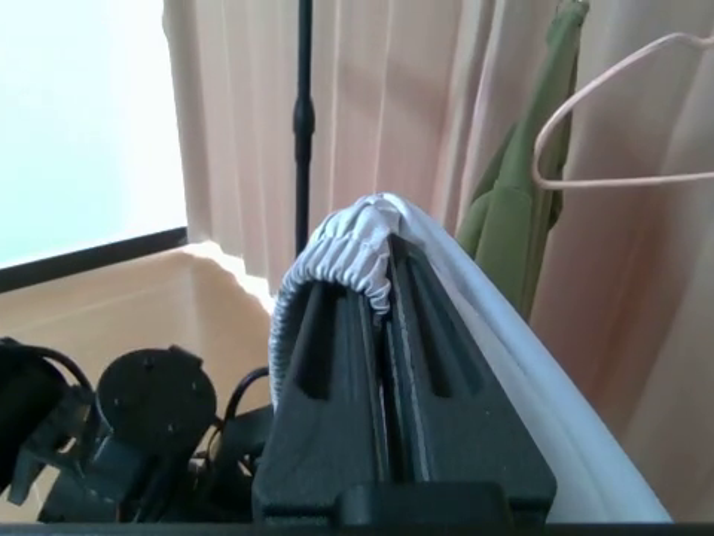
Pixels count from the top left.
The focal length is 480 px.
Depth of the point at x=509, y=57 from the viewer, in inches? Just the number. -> 25.5
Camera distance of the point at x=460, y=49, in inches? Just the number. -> 27.1
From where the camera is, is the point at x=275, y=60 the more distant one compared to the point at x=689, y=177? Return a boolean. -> True
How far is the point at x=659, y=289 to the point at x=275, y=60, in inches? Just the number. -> 31.5
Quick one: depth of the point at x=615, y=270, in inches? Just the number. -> 26.2
